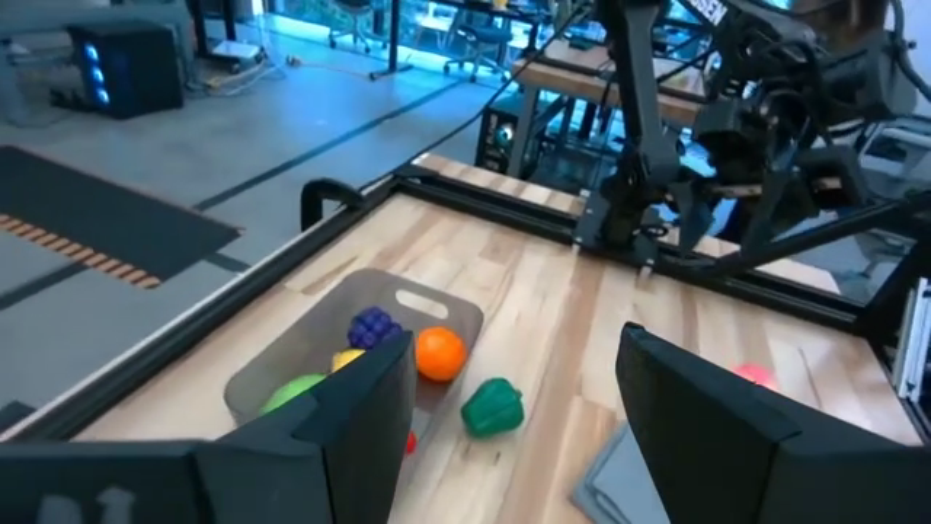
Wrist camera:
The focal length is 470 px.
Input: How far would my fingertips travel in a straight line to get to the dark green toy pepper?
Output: 31.1 centimetres
